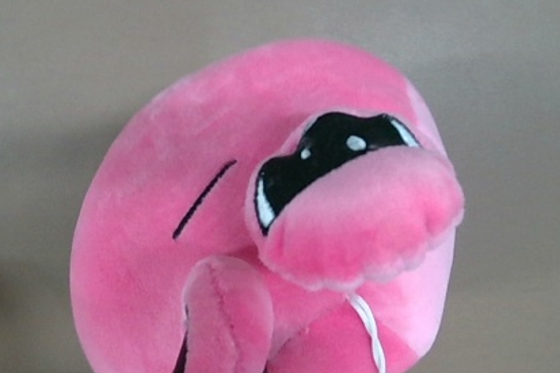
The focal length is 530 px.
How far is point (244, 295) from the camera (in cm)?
14.5
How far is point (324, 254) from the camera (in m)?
0.156
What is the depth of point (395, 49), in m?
0.399
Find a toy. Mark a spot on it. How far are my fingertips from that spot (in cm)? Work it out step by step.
Where the fingertips would meet: at (226, 353), depth ≈ 16.4 cm
Toy: at (271, 213), depth ≈ 16.5 cm
Ahead = object depth - fingertip depth = 16.5 - 16.4 = 0.1 cm
Right of the fingertips ≈ 1.4 cm
Down from the fingertips ≈ -4.4 cm
Straight-line distance = √(ahead² + right² + down²) = √(0.1² + 1.4² + (-4.4)²) = 4.6 cm
